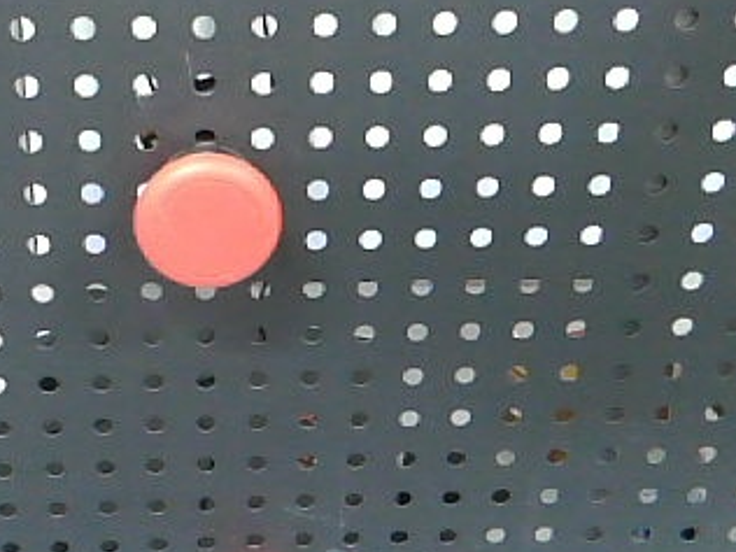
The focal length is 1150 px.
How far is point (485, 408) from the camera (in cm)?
35.4
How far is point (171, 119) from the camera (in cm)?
31.0
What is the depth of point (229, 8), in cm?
29.7
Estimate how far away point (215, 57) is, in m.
0.302
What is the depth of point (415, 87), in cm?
30.6
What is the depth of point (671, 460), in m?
0.367
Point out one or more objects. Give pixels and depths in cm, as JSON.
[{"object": "black perforated pegboard panel", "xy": [29, 245], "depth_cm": 32.5}]
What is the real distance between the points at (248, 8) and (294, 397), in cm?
12.1
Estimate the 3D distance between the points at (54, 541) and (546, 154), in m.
0.195
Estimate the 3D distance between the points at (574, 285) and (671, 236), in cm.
3.1
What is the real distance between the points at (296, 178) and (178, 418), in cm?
8.6
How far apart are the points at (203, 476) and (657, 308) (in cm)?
14.8
